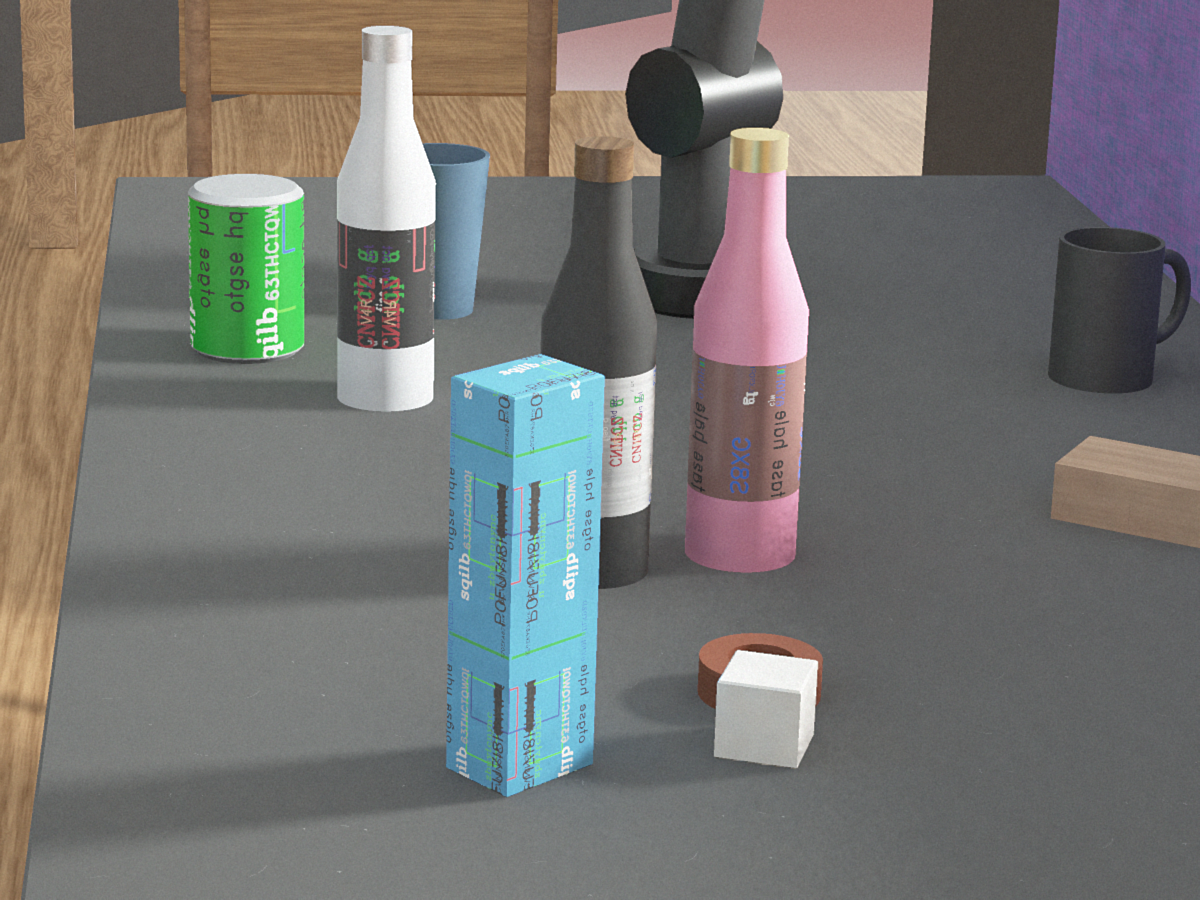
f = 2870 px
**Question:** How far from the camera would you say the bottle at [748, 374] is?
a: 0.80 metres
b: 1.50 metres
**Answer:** b

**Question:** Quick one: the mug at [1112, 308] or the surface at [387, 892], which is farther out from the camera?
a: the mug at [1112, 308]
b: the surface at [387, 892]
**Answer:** a

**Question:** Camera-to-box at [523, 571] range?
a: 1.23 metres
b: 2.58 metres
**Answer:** a

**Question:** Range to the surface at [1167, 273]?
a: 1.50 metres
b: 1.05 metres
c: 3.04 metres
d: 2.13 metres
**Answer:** d

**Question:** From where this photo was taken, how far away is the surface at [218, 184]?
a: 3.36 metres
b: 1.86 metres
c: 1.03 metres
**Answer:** b

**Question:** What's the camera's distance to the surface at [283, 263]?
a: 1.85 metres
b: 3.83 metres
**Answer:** a

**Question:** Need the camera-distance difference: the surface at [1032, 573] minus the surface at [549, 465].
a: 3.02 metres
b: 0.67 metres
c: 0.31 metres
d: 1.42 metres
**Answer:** c

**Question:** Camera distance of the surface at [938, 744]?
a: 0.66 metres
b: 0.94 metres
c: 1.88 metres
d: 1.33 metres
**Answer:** d

